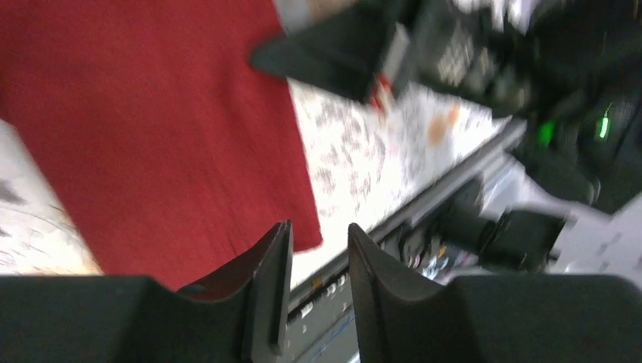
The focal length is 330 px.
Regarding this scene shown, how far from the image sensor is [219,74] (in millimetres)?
215

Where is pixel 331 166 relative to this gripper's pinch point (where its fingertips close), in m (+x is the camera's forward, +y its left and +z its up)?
(0.165, -0.011, 0.036)

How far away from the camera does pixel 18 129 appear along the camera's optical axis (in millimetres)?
165

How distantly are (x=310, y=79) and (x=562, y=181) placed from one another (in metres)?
0.183

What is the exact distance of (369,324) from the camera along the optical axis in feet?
0.220

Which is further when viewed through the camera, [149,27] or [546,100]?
[546,100]

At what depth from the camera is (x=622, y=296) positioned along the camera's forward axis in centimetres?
3.3

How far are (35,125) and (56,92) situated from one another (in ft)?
0.065

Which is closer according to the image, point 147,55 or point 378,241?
point 147,55

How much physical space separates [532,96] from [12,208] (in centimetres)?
31.7

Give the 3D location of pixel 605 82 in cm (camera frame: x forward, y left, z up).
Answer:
(18.4, -16.2, 5.9)

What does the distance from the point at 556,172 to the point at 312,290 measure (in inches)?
9.39

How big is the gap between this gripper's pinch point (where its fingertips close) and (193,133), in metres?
0.123

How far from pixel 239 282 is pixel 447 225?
41.4cm

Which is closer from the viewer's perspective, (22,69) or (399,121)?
(22,69)

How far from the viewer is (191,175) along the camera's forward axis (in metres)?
0.229

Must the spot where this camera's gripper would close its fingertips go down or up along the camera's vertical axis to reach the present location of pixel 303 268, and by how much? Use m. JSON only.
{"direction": "down", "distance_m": 0.064}

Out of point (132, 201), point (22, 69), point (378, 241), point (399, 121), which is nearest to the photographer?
point (22, 69)

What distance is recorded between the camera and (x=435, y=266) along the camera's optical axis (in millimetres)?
480

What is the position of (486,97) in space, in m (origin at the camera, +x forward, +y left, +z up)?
(0.217, -0.110, 0.059)

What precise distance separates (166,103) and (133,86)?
0.066 ft

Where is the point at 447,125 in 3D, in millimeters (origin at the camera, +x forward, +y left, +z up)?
(430, -166, 79)

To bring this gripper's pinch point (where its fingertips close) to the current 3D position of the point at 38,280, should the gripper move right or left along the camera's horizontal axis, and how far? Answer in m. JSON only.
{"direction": "left", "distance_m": 0.028}

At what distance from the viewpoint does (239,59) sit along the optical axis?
21.7 cm

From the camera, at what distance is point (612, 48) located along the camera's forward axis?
16.3 cm

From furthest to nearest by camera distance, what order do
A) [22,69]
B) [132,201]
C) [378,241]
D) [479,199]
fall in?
[479,199], [378,241], [132,201], [22,69]

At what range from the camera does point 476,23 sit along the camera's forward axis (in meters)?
0.201
